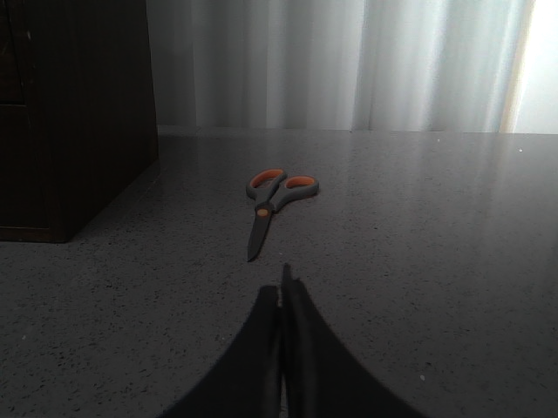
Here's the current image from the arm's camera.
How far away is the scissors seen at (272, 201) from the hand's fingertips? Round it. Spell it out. Thirty-one centimetres.
